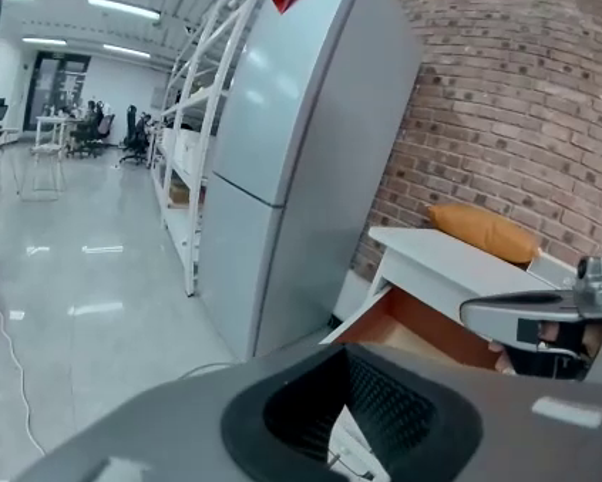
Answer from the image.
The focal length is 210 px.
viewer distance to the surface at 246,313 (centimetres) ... 72.8
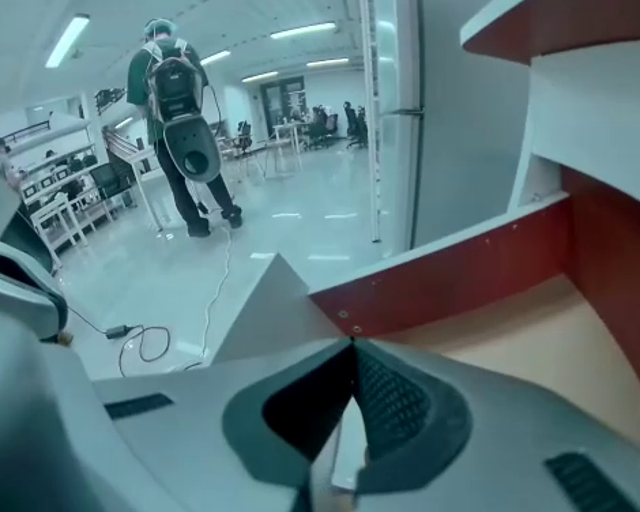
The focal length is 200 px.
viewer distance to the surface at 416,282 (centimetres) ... 16.4
